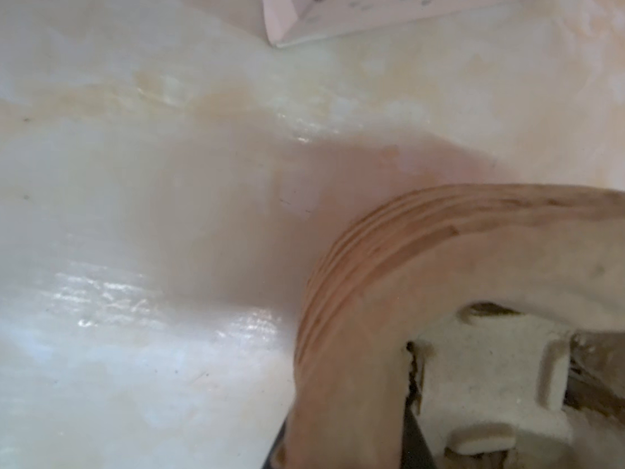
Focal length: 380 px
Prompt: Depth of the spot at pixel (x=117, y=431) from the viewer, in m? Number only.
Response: 0.133

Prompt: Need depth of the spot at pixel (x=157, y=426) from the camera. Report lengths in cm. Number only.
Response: 13.5

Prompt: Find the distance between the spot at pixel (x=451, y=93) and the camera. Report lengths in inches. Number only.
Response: 4.7

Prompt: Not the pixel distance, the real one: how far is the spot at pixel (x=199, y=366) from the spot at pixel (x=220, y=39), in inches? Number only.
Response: 3.8

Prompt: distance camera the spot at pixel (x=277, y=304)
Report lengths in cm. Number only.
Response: 13.0

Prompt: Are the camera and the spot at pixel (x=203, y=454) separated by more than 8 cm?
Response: Yes.

